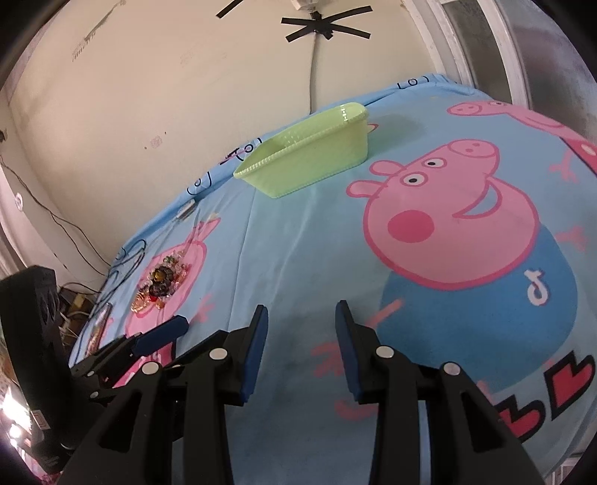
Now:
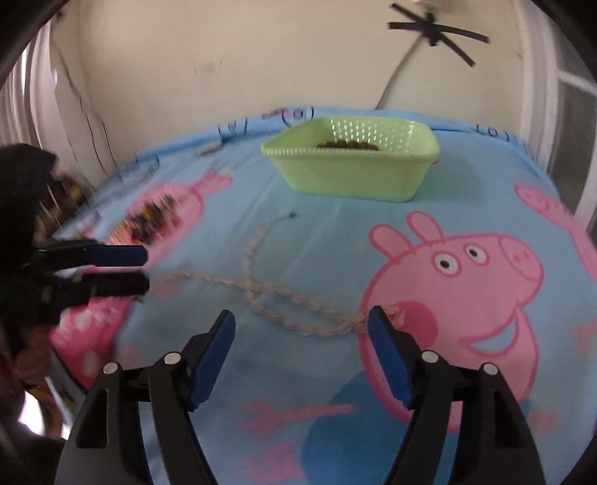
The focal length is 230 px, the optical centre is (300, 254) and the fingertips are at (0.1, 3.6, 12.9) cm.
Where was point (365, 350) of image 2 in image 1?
[385, 258]
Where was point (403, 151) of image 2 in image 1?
[341, 122]
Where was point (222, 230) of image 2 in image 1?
[231, 249]
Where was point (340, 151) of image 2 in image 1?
[295, 144]
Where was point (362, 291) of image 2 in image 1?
[360, 226]
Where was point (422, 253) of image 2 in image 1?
[392, 182]
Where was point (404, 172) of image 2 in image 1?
[350, 137]
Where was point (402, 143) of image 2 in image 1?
[338, 120]
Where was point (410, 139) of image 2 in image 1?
[345, 115]
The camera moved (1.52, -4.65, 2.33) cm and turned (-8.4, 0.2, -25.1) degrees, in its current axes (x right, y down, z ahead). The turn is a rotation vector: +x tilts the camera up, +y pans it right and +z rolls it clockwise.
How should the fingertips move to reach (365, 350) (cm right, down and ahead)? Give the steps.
Same point in image 1: (385, 258)
Lens distortion: too large to triangulate
Depth: about 11.3 cm
Right of the camera: about 3.5 cm
Down from the camera: about 5.1 cm
Offset = (right, down, depth) - fingertips = (3.5, 5.1, 11.3) - (0.1, 3.6, 12.9) = (3.4, 1.5, -1.6) cm
Between the fingers? maybe
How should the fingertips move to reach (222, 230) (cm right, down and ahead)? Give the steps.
Same point in image 1: (231, 249)
Lens distortion: small
Corrected for the turn = (231, 249) rotated by (8.4, -0.2, 25.1) degrees = (245, 186)
Shift in y = 186 - 230 = -44 px
Pixels from centre = 186 - 254 = -68 px
Depth = (focal length * move down - pixels from centre * move ahead) / shift = (230 * (-4.65) - (-68) * 2.33) / (-44) = (-1069.5 - (-158.44)) / (-44) = -911.06 / (-44) = 20.7 cm
Right of the camera: about -7.3 cm
Down from the camera: about -2.3 cm
Offset = (right, down, depth) - fingertips = (-7.3, -2.3, 20.7) - (0.1, 3.6, 12.9) = (-7.4, -5.9, 7.8) cm
Between the fingers? no
